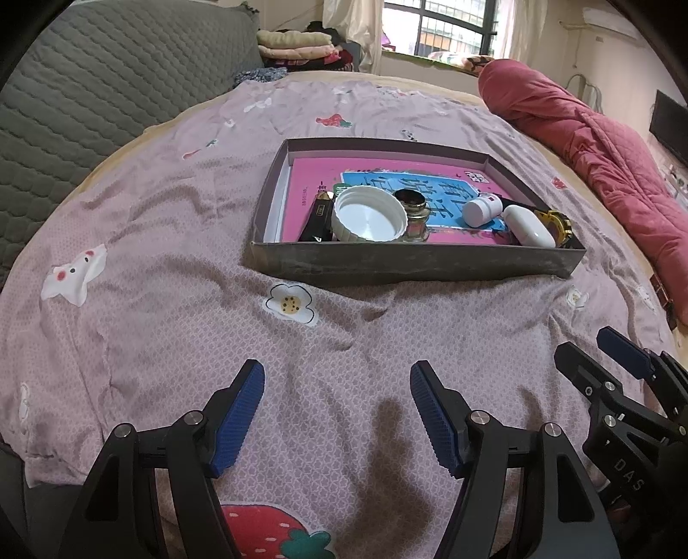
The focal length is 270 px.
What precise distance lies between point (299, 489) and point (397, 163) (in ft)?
1.176

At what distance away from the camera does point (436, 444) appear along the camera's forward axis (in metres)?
0.077

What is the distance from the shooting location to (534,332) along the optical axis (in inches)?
6.65

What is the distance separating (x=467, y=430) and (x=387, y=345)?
0.308 feet

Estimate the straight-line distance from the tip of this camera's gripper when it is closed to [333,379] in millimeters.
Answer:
15

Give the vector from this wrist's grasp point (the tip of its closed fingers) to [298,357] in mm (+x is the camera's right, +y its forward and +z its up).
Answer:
(-23, 15, 0)

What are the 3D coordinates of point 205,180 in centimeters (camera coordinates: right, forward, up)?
(-16.3, 27.0, 13.8)

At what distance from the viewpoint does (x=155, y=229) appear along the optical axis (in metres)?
0.214

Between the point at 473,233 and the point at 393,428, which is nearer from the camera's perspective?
the point at 393,428

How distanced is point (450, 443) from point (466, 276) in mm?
149

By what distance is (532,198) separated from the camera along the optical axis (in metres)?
0.248

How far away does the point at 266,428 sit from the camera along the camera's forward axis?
11.6cm

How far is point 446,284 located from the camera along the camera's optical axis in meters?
0.189

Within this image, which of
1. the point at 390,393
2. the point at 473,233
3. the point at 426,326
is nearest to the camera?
the point at 390,393

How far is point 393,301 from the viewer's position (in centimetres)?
17.9

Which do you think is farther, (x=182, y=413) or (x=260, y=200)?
(x=260, y=200)

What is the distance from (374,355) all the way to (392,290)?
49mm

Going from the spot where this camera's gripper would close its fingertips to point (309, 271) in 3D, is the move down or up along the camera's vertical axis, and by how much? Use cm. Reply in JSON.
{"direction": "up", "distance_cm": 5.0}

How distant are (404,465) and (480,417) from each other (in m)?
0.061

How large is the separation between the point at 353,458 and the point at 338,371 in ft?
0.164

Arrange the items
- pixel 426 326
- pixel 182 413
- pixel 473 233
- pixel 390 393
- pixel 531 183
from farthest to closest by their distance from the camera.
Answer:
pixel 531 183
pixel 473 233
pixel 426 326
pixel 390 393
pixel 182 413

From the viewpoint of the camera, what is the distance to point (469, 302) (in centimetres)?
18.2

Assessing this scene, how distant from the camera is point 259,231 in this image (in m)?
0.176

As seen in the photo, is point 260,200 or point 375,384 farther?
point 260,200

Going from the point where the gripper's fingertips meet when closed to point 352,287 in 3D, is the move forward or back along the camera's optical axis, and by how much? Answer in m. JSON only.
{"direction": "forward", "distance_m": 0.050}

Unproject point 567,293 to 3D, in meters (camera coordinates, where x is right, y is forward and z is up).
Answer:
(0.217, 0.183, 0.002)

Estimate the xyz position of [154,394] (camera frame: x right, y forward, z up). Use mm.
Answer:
(-106, 116, -57)
